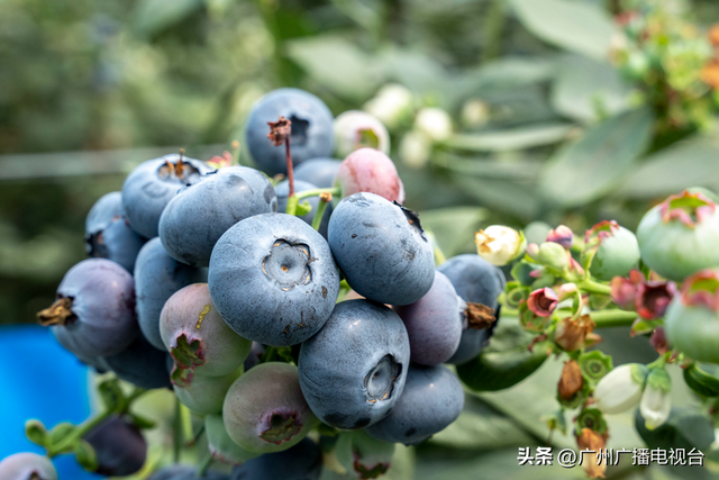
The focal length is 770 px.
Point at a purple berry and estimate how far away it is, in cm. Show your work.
Position in the image: (93, 309)
Endpoints: (81, 355), (107, 260)
Size in pixels = √((107 − 81)² + (355 − 260)²) = 98 px
True size ≈ 1.5 cm
Depth = focal length × true size ÷ size in pixels = 770 × 1.5 ÷ 98 = 11.8 cm
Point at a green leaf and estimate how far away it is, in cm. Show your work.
Position in the image: (511, 138)
Endpoints: (445, 145), (573, 127)
Size in pixels = √((573 − 445)² + (145 − 127)²) = 129 px
True size ≈ 3.7 cm
Depth = focal length × true size ÷ size in pixels = 770 × 3.7 ÷ 129 = 22.1 cm
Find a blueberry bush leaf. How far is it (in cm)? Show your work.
Position in the image: (597, 160)
Endpoints: (545, 199), (653, 116)
Size in pixels = √((653 − 545)² + (199 − 116)²) = 136 px
True size ≈ 3.5 cm
Depth = focal length × true size ÷ size in pixels = 770 × 3.5 ÷ 136 = 19.8 cm
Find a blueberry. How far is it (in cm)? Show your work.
Position in the image: (273, 279)
Endpoints: (236, 224), (311, 335)
Size in pixels = √((311 − 236)² + (335 − 224)²) = 134 px
True size ≈ 1.7 cm
Depth = focal length × true size ÷ size in pixels = 770 × 1.7 ÷ 134 = 9.8 cm
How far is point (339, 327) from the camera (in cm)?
10.0
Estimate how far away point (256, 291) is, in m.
0.095
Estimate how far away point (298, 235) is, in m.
0.099
